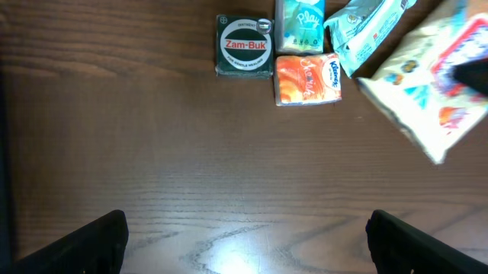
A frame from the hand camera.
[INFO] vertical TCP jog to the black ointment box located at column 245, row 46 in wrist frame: 4.3cm up.
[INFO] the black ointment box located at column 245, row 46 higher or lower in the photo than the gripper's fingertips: Higher.
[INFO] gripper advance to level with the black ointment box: 21.5cm.
